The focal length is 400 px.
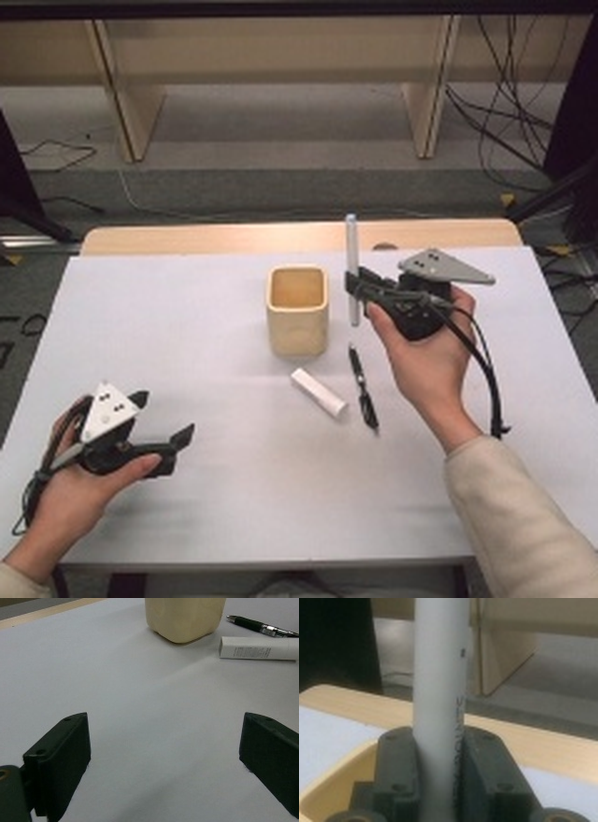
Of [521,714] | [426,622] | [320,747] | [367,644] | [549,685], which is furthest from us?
[549,685]

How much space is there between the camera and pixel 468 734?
0.099m

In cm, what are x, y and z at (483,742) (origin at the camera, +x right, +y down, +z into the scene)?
(0.8, 0.8, 9.6)

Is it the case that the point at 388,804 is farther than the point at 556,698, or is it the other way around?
the point at 556,698

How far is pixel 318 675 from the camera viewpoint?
1.241 metres

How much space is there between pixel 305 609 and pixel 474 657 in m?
0.886

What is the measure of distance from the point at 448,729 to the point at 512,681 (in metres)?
2.044

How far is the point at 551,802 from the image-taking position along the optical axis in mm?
346

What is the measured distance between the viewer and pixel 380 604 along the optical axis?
6.047 feet

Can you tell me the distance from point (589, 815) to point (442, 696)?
11.07 inches

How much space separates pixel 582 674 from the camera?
2.120 meters

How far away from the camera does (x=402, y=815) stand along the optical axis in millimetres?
71

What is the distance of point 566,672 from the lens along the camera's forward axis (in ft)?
7.085

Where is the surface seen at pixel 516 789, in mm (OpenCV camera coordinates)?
(12, 15, 74)

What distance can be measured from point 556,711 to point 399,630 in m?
1.219

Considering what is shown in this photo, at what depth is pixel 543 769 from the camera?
16.44 inches

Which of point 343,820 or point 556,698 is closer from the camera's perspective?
point 343,820

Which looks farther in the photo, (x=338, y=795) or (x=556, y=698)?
(x=556, y=698)

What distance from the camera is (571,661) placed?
89.50 inches

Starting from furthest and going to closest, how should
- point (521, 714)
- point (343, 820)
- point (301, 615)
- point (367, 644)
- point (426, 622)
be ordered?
point (521, 714) > point (367, 644) > point (301, 615) > point (426, 622) > point (343, 820)

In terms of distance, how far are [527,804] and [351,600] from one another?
134.3 centimetres

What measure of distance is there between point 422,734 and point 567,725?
1.701 m

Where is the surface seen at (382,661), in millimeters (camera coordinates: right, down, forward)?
(-395, -286, 2355)
